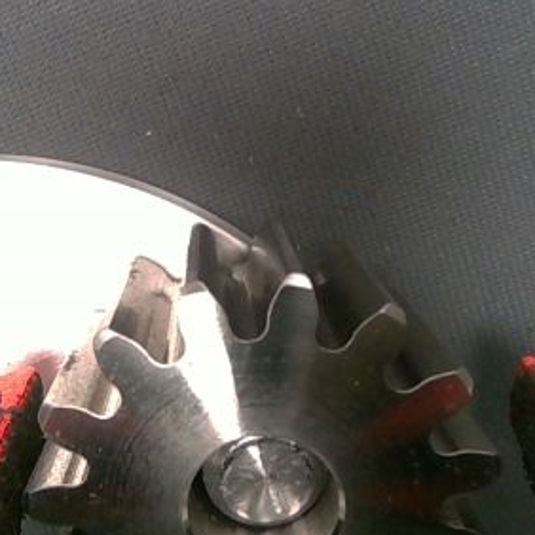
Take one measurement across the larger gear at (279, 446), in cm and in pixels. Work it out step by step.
Real size ≈ 4.8 cm
Opposite edges: (47, 440), (495, 453)
Size in pixels = √((495 - 47)² + (453 - 440)²) = 448 px
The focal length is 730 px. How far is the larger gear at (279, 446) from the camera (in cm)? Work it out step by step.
Distance from the camera = focal length × real size / size in pixels = 730 × 4.8 / 448 = 7.8 cm
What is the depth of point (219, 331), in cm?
7.6
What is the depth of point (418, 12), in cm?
10.1
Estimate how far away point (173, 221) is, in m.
0.097
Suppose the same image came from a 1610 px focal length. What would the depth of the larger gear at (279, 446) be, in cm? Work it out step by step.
Distance from the camera = focal length × real size / size in pixels = 1610 × 4.8 / 448 = 17.2 cm
